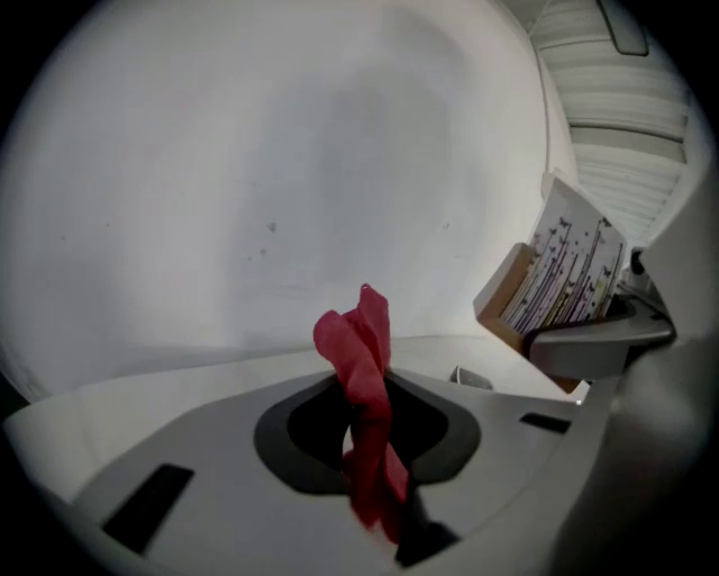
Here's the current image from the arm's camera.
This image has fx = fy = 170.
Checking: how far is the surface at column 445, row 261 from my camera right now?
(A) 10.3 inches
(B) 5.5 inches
(A) 10.3 inches
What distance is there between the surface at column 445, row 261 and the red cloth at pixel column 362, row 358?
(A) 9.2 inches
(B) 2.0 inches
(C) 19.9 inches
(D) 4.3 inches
(A) 9.2 inches
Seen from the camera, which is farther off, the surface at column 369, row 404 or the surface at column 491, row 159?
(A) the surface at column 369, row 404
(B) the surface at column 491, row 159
(B) the surface at column 491, row 159
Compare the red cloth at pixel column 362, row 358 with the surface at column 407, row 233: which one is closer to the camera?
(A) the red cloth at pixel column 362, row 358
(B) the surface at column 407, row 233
(A) the red cloth at pixel column 362, row 358
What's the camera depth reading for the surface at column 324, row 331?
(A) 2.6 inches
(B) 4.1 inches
(B) 4.1 inches
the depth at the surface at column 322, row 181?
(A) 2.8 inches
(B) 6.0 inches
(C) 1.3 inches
(B) 6.0 inches
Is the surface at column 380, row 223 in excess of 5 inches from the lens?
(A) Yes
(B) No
(A) Yes
